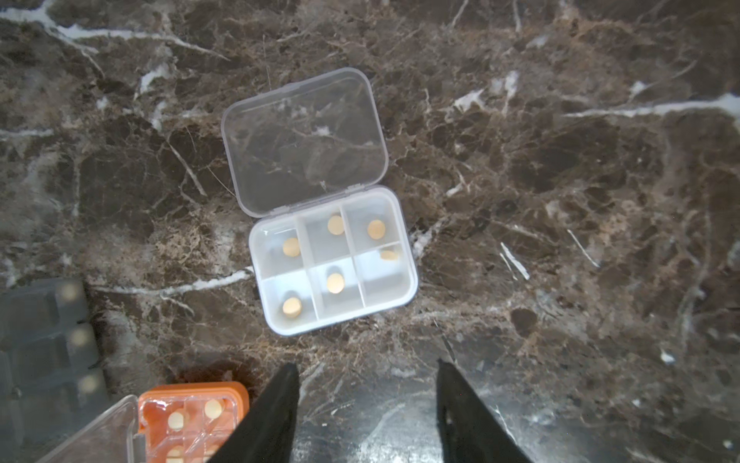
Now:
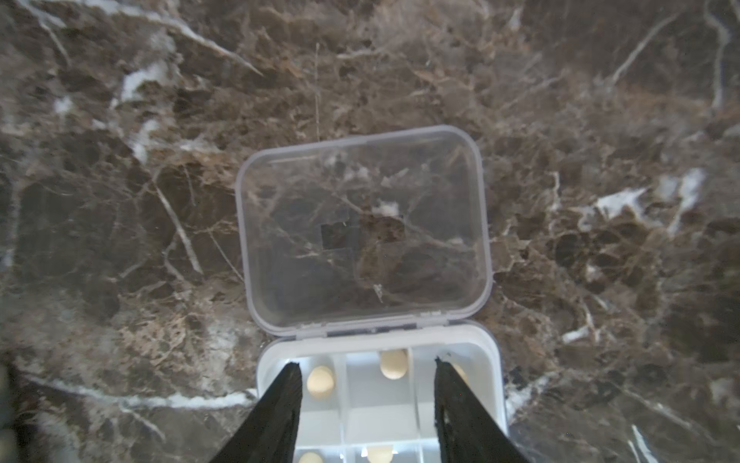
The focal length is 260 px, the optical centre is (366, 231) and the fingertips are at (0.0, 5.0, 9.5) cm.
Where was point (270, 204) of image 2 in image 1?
[246, 142]
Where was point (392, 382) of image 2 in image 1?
[337, 237]
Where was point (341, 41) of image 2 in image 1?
[278, 31]
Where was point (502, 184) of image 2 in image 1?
[393, 102]
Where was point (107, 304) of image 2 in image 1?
[145, 228]
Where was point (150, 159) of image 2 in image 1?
[164, 127]
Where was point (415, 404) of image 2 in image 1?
[352, 250]
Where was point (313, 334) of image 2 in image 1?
[281, 212]
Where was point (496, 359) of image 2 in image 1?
[397, 205]
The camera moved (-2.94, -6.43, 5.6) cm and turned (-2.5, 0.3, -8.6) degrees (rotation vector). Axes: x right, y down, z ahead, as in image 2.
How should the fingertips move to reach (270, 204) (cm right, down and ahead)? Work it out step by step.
Same point in image 1: (246, 142)
Lens distortion: small, but non-square pixels can throw off triangulation
Depth: about 11.6 cm
Right of the camera = (x - centre x) * depth / focal length = (270 - 366) * 11.6 / 260 = -4.3 cm
Down from the camera = (y - centre y) * depth / focal length = (204 - 231) * 11.6 / 260 = -1.2 cm
Offset = (right, down, depth) - fingertips = (-4.3, -1.2, 11.6) - (0.0, 5.0, 9.5) = (-4.3, -6.2, 2.1) cm
Between the fingers? no
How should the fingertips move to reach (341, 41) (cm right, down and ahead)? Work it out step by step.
Same point in image 1: (278, 31)
Lens distortion: small, but non-square pixels can throw off triangulation
Depth: about 11.5 cm
Right of the camera: about -1.1 cm
Down from the camera: about -7.9 cm
Offset = (right, down, depth) - fingertips = (-1.1, -7.9, 11.5) - (0.0, 5.0, 9.5) = (-1.1, -12.9, 2.0) cm
Between the fingers? no
